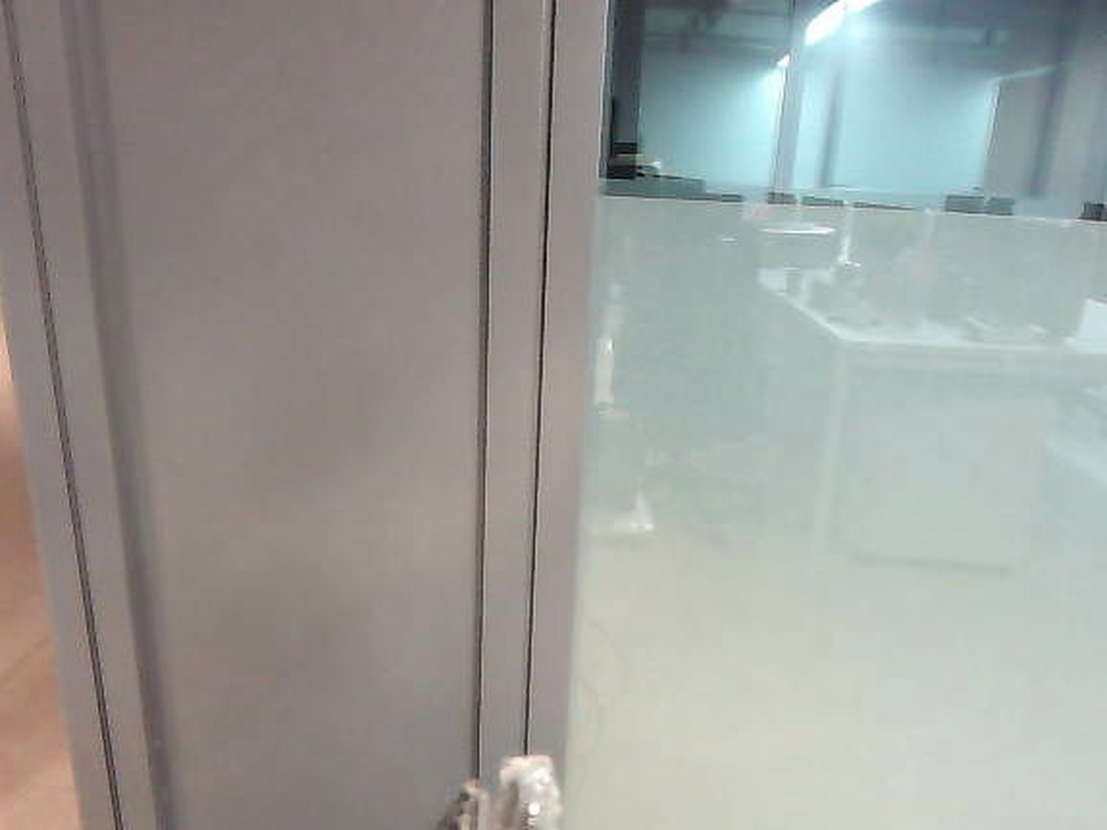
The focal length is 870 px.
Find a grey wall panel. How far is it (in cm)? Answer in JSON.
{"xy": [278, 441], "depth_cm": 47.9}
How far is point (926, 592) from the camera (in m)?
0.506
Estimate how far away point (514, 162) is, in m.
0.425
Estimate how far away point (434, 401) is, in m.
0.468
